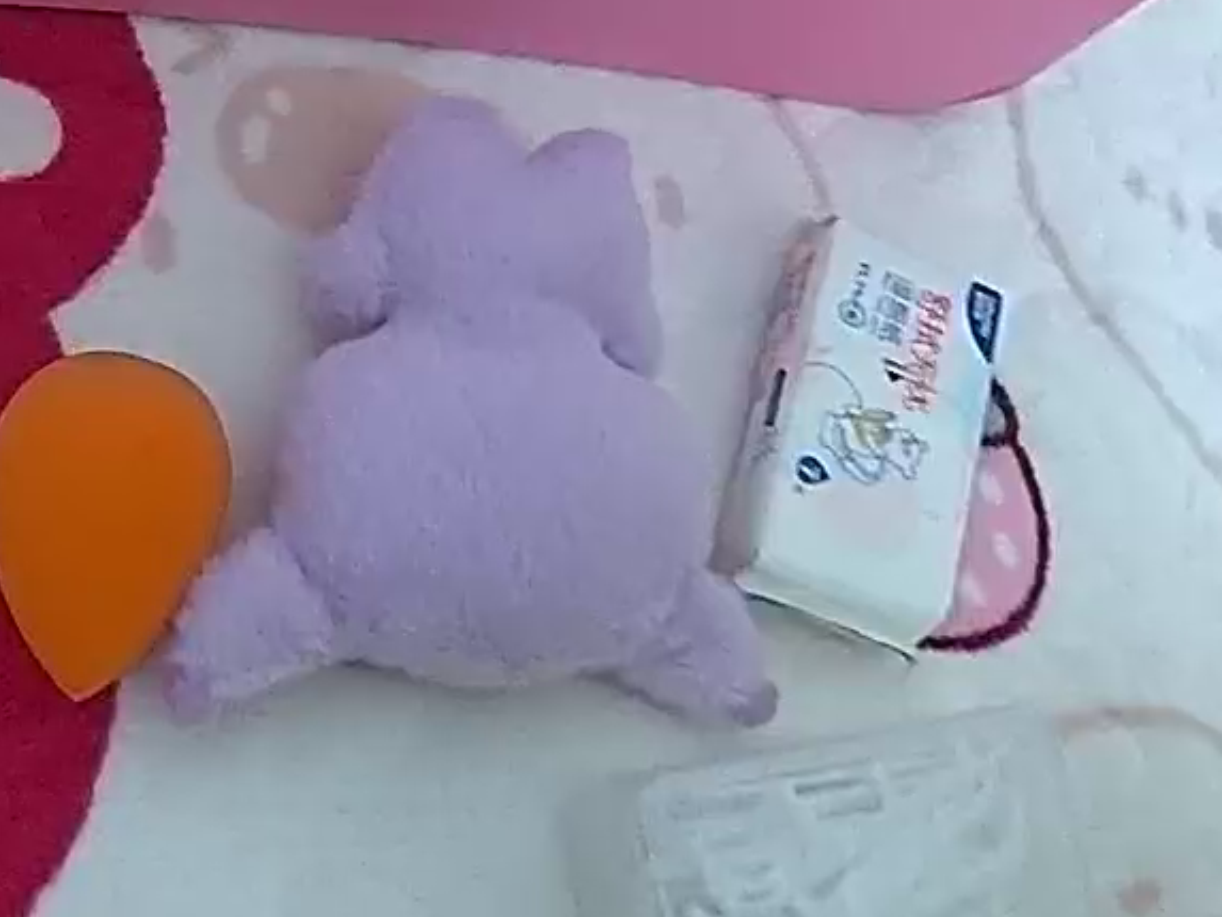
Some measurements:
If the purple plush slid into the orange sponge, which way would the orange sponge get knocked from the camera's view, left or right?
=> Left
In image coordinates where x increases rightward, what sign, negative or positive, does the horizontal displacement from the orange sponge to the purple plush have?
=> Positive
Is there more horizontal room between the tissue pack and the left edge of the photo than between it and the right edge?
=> Yes
